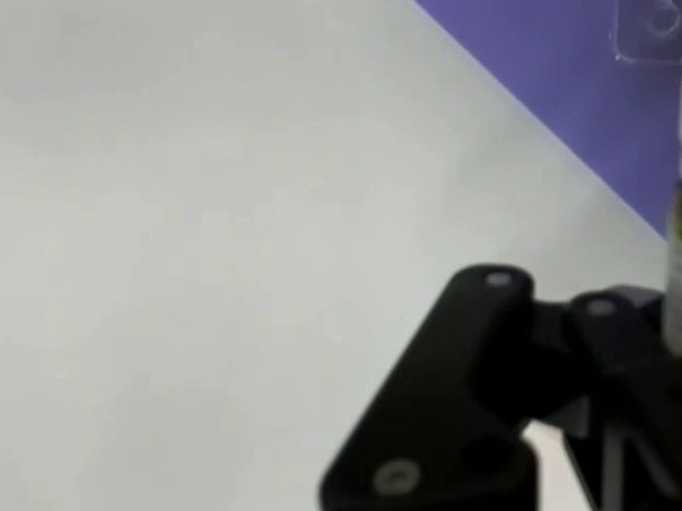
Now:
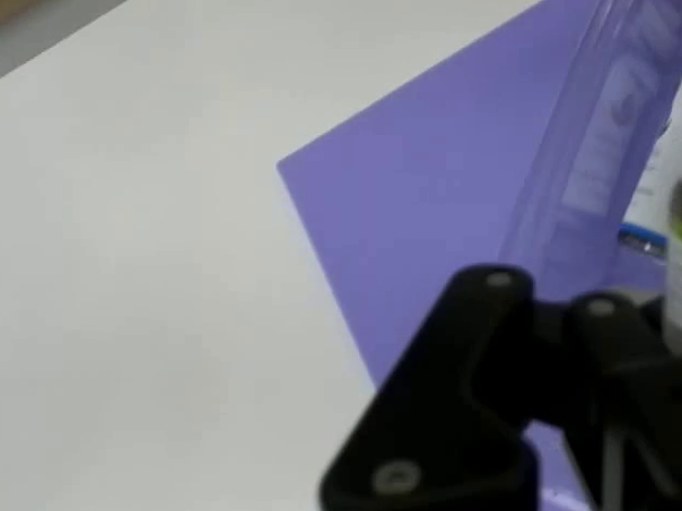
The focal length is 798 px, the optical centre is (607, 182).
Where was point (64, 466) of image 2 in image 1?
[248, 271]
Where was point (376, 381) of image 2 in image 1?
[513, 96]
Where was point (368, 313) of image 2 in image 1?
[483, 39]
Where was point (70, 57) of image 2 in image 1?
out of view
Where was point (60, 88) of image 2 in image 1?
out of view
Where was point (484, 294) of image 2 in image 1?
on the gripper
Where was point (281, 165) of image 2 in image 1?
out of view
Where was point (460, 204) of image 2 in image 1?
out of view
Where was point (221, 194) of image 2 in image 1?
out of view
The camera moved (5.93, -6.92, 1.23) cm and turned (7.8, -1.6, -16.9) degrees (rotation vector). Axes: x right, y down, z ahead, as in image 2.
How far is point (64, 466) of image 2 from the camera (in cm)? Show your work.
Same point in image 1: (248, 271)
Lens distortion: small
Without the rotation = (248, 271) rotated by (-7.8, 1.6, 16.9) degrees = (243, 273)
Parallax in y = 273 - 466 = -193 px
Pixels from centre = 273 - 182 = 91 px
Depth = (focal length * move down - pixels from centre * move ahead) / parallax = (798 * (-6.92) - 91 * 1.23) / (-193) = (-5522.16 - 111.93) / (-193) = -5634.09 / (-193) = 29.2 cm
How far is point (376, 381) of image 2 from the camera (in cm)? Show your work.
Same point in image 1: (513, 96)
Lens distortion: small
Without the rotation = (513, 96) rotated by (-7.8, 1.6, 16.9) degrees = (549, 183)
Parallax in y = 183 - 381 = -198 px
Pixels from centre = 183 - 182 = 1 px
Depth = (focal length * move down - pixels from centre * move ahead) / parallax = (798 * (-6.92) - 1 * 1.23) / (-198) = (-5522.16 - 1.23) / (-198) = -5523.39 / (-198) = 27.9 cm
